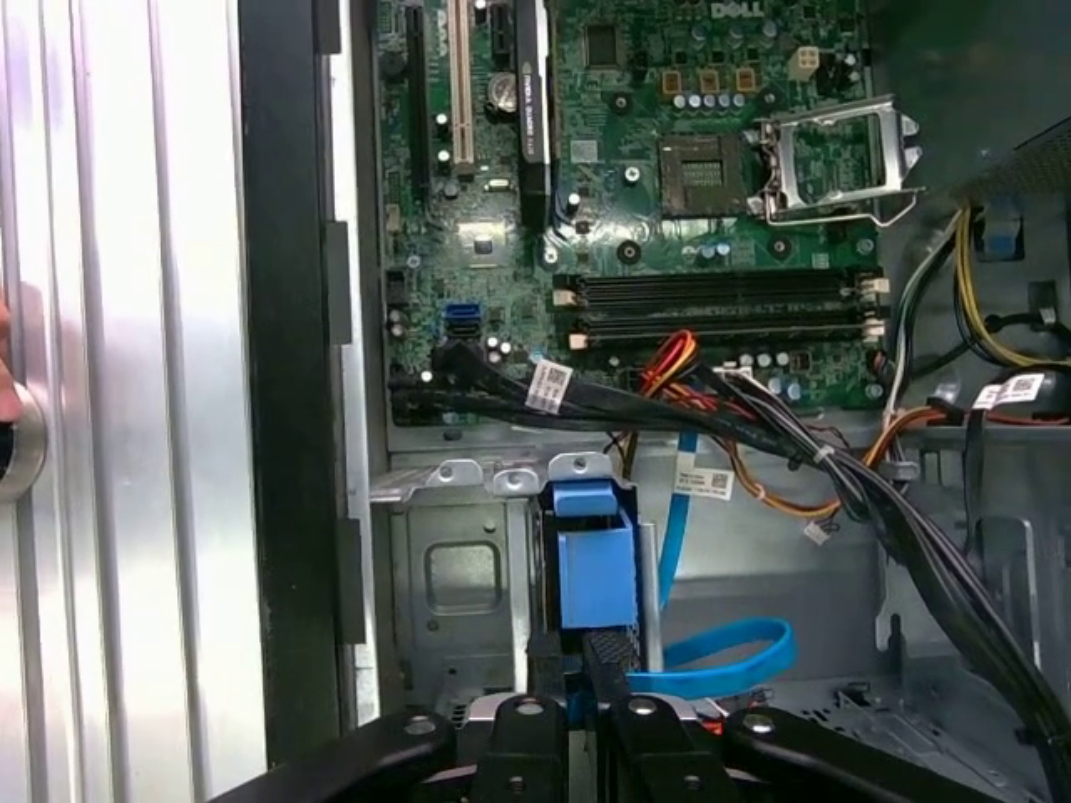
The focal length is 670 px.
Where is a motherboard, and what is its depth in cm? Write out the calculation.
Position in the image: (596, 196)
Endpoints: (382, 204), (859, 204)
Apparent size = 859 - 382 = 477 px
True size: about 22.9 cm
Depth = focal length * true size / apparent size = 670 * 22.9 / 477 = 32.2 cm
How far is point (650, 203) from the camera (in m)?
0.325
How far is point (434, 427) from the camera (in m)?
0.326
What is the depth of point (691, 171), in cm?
32.6
